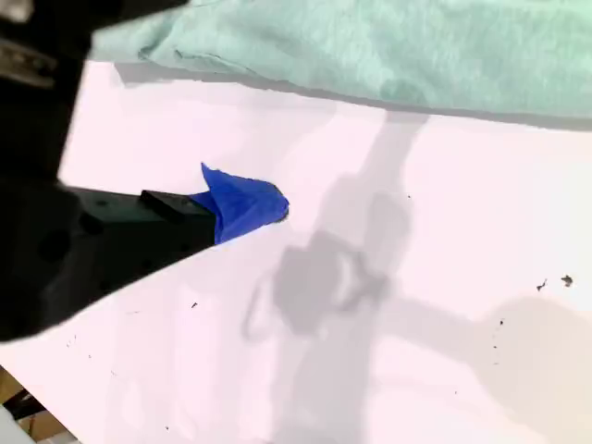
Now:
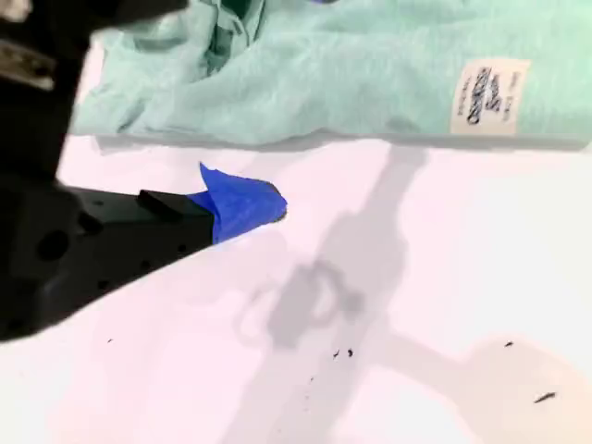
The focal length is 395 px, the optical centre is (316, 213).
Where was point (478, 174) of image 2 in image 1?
out of view
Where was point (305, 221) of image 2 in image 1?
[475, 175]
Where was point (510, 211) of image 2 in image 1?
out of view
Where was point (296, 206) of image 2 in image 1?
[458, 157]
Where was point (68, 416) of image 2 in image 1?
out of view
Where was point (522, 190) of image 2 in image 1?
out of view
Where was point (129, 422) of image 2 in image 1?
out of view
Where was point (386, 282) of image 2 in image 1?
out of view
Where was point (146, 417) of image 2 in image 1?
out of view
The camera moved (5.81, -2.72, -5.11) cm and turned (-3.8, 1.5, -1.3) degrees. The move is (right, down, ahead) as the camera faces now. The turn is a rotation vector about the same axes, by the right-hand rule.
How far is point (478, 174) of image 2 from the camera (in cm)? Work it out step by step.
In image 1: out of view, so can't triangulate
Depth by eye ~ 15.2 cm
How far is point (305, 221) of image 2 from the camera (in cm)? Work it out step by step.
In image 1: (475, 175)
Lens distortion: small
Corrected for the turn = (475, 175) rotated by (3.8, -1.5, 1.3) degrees = (465, 152)
Shift in x = 465 - 305 = 160 px
Pixels from centre = 465 - 316 = 149 px
Depth = (focal length * move right - pixels from centre * move ahead) / shift = (395 * 5.81 - 149 * (-5.11)) / 160 = (2294.95 - (-761.39)) / 160 = 3056.34 / 160 = 19.1 cm
